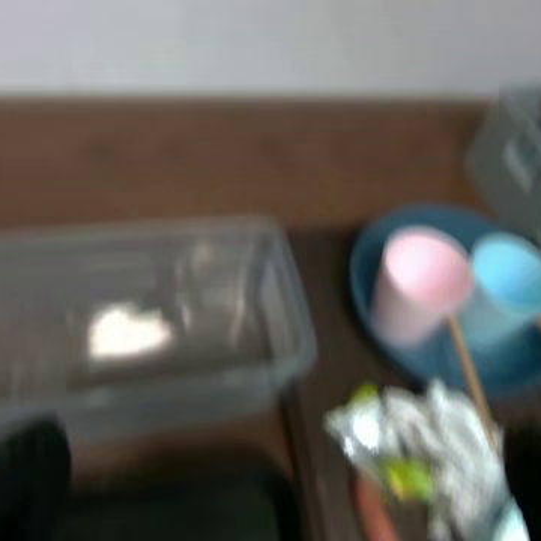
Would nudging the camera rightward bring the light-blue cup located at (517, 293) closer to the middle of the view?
Yes

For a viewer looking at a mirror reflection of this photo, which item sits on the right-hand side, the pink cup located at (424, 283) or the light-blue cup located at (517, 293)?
The pink cup

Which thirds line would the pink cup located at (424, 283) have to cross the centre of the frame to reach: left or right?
Left

